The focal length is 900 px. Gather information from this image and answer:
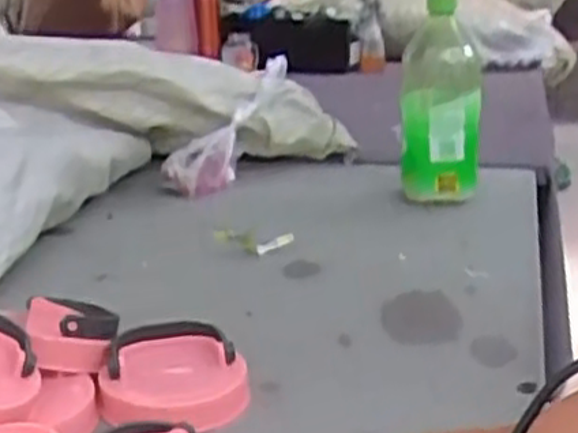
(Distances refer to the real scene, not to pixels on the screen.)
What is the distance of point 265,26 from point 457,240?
97.9cm

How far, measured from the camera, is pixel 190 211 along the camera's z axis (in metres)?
0.954

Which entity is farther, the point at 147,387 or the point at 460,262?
the point at 460,262

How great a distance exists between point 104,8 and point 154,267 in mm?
1397

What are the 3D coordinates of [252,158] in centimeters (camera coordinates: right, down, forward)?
(-4.2, -6.7, 104.5)

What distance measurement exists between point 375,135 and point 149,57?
0.663 metres

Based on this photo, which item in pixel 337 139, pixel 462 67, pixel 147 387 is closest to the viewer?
pixel 147 387

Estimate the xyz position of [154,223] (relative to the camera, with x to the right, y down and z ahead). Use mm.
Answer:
(-138, 8, 919)

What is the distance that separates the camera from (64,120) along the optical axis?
94.3cm

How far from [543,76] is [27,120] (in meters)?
1.087

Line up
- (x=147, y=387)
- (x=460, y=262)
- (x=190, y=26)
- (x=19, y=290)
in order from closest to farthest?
(x=147, y=387) → (x=19, y=290) → (x=460, y=262) → (x=190, y=26)

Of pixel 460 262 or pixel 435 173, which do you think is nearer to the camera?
pixel 460 262

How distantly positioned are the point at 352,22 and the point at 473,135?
81.6 cm

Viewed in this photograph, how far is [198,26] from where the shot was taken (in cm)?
154.9

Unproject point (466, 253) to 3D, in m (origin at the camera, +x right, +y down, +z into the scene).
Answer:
(0.159, 0.034, 0.814)

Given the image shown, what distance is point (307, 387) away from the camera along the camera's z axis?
598mm

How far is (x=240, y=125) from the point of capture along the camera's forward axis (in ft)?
3.262

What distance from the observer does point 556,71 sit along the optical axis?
1753 mm

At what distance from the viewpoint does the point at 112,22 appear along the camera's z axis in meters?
2.169

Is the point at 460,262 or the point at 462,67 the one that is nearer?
the point at 460,262

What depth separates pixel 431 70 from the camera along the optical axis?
2.979 feet

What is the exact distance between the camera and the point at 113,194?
0.964 meters

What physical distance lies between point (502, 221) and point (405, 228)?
0.100 m
